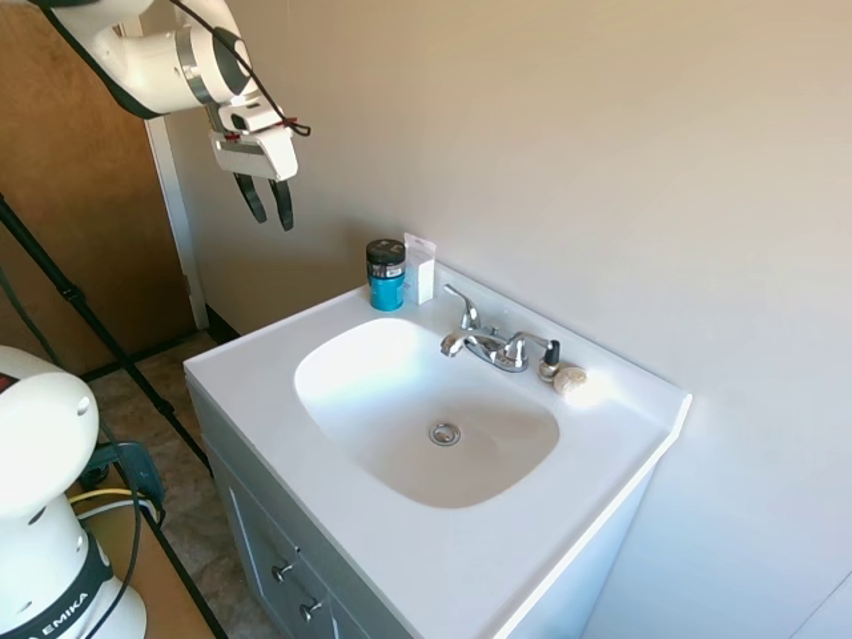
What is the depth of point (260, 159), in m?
0.81
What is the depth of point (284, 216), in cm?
87.1
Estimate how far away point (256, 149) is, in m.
0.81
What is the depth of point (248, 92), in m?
0.78
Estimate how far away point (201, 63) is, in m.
0.66
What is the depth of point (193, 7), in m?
0.69
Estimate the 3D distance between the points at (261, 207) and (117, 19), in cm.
43.9
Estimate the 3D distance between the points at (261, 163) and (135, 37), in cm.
22.1
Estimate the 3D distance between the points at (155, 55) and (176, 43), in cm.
3.0
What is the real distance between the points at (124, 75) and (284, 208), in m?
0.29
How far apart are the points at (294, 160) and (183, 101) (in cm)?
17.1
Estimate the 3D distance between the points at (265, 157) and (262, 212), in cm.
16.4
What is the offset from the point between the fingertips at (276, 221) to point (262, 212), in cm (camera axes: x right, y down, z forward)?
-3.0, -2.1, 2.0
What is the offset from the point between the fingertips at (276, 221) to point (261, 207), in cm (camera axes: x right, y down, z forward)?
-3.1, -2.9, 1.5
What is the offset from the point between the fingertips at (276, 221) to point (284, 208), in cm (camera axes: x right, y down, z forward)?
3.0, -1.2, -5.6
